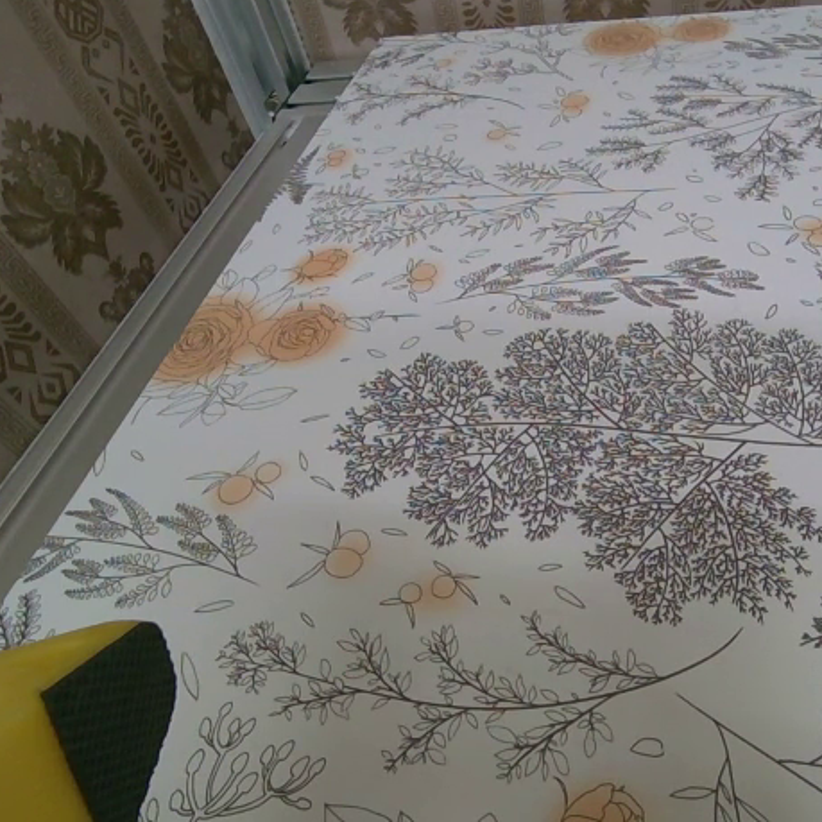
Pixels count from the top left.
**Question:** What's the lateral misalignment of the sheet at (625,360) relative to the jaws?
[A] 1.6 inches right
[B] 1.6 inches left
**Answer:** [A]

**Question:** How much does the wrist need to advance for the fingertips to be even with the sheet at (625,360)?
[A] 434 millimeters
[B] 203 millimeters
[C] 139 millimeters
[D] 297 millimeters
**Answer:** [C]

